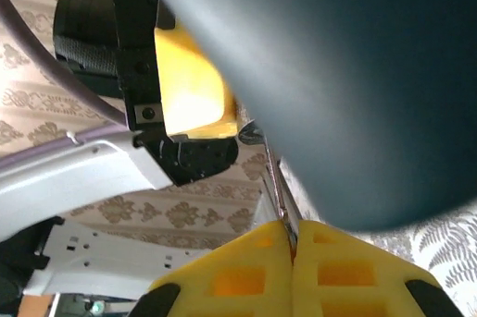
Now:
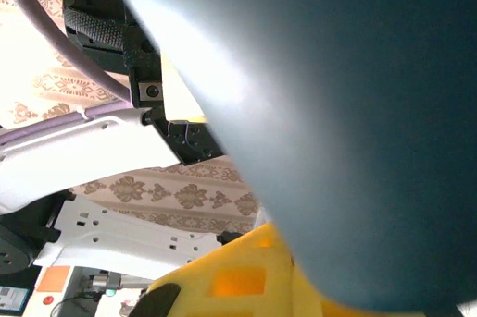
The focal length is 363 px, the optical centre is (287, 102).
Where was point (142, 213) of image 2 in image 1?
[131, 235]
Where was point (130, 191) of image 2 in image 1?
[119, 212]
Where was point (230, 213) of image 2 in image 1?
[222, 231]
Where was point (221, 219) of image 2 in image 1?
[214, 237]
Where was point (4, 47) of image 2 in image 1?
out of view
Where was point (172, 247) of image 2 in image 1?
[167, 266]
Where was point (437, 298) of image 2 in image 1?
on the gripper
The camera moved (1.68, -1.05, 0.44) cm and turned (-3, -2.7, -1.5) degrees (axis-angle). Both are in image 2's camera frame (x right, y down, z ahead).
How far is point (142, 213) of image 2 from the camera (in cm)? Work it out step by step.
Match in image 1: (131, 235)
Lens distortion: small
With the camera's turn undone = (131, 235) rotated by (3, 2.7, 1.5) degrees = (150, 208)
Shift in x = 150 − 142 = 8 px, too small to triangulate
Depth by eye ≈ 79.3 cm
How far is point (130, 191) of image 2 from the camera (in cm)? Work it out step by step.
Match in image 1: (119, 212)
Lens distortion: small
With the camera's turn undone = (119, 212) rotated by (3, 2.7, 1.5) degrees = (139, 186)
Shift in x = 139 − 130 = 9 px, too small to triangulate
Depth by eye ≈ 76.7 cm
